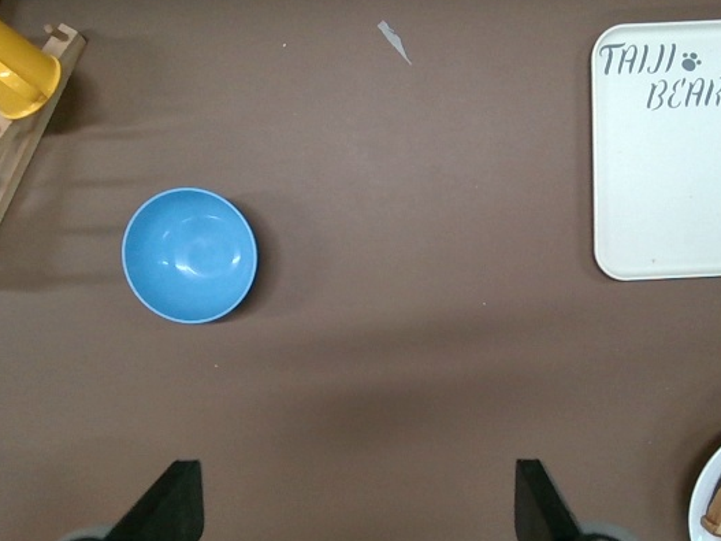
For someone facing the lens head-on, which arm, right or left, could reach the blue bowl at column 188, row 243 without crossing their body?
Right.
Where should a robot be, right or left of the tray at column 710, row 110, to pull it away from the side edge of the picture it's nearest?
Left.
